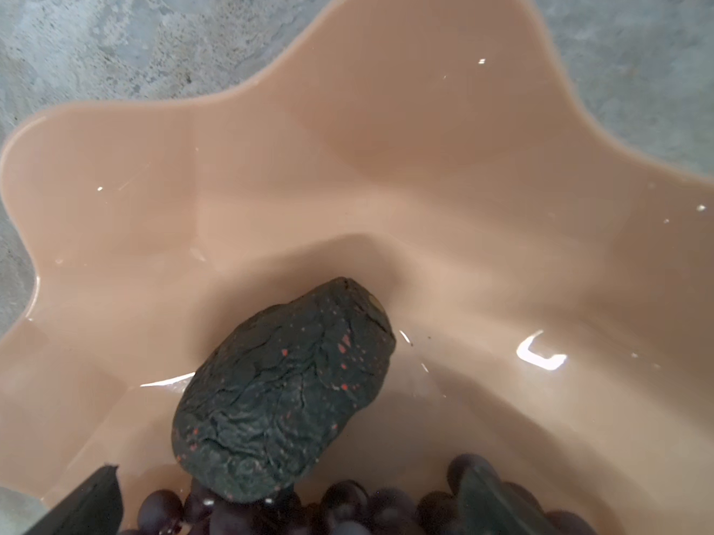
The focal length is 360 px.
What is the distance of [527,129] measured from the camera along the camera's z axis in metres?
0.09

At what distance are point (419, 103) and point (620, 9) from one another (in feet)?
0.28

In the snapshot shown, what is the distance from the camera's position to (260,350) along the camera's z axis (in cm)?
11.0

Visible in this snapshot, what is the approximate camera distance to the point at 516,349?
0.14 meters

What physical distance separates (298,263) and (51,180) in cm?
7.8

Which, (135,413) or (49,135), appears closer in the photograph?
(49,135)

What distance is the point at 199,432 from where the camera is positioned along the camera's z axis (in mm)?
106

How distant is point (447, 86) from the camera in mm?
88

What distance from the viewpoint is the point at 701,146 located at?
138 millimetres

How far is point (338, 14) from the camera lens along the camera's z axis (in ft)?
0.25

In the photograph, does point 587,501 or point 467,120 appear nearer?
point 467,120

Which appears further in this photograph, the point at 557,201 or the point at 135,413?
the point at 135,413

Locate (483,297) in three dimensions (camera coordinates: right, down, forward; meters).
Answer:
(0.041, 0.010, 0.131)

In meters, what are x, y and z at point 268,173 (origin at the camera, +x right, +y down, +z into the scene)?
(-0.028, -0.027, 0.108)

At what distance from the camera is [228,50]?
13.3 centimetres

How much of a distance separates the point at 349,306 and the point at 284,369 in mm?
27

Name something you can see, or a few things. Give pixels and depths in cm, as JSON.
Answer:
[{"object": "peach dish", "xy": [305, 152], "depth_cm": 10.4}]

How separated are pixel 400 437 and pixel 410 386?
0.073 ft
